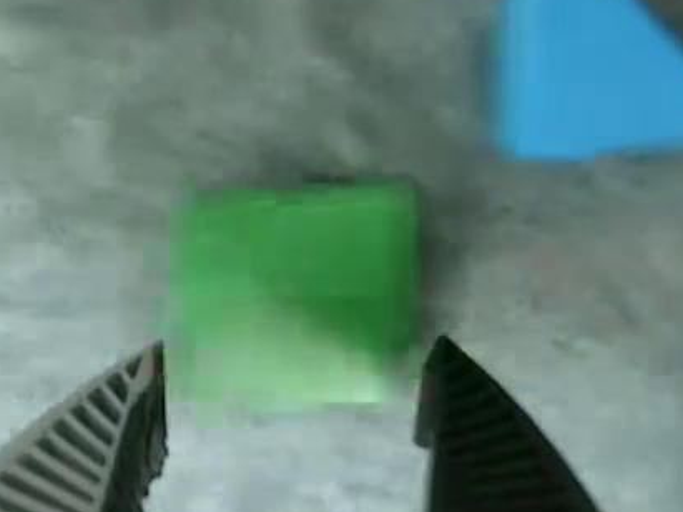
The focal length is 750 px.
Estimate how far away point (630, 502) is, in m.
0.145
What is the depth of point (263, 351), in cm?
11.9
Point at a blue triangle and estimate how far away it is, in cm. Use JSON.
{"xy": [599, 78], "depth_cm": 10.2}
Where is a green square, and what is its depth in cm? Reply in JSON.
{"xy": [291, 303], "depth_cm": 11.6}
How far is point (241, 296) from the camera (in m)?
0.117
